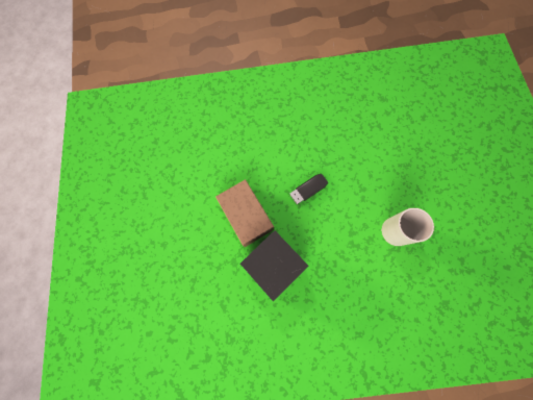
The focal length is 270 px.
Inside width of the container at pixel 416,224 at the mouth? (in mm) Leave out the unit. 28
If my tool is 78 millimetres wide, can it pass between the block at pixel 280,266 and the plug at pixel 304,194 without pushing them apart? no
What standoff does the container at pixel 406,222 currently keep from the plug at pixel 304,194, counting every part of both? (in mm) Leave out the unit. 72
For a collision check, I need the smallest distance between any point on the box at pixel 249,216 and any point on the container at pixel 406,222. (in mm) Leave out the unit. 114
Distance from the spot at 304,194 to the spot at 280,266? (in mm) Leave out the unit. 89
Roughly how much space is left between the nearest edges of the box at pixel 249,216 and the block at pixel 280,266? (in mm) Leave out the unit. 7
